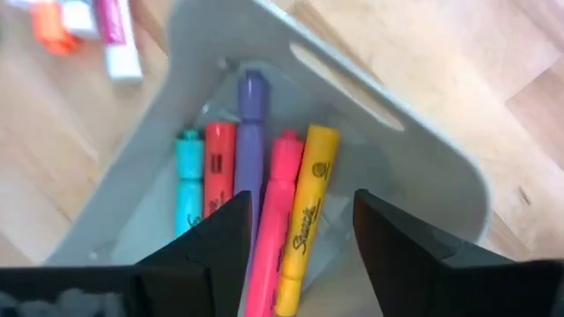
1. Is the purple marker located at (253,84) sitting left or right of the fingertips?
Left
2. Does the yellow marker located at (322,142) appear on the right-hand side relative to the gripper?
Yep
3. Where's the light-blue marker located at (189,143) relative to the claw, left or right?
Left
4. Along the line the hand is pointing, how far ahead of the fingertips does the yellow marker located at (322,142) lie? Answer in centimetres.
~5.5 centimetres
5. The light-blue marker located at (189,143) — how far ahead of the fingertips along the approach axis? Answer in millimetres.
~66 millimetres
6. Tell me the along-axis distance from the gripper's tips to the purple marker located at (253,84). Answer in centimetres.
~7.1 centimetres
